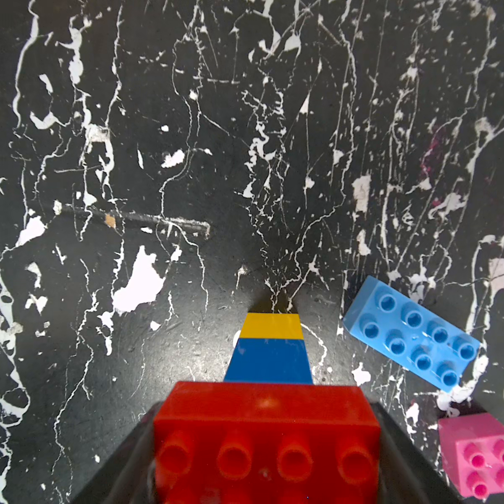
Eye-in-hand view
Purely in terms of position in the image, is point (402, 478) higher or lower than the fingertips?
Lower
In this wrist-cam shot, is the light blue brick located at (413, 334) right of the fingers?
Yes
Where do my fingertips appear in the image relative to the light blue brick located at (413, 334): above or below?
Below
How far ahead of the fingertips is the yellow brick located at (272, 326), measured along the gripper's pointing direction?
Roughly 5.8 centimeters
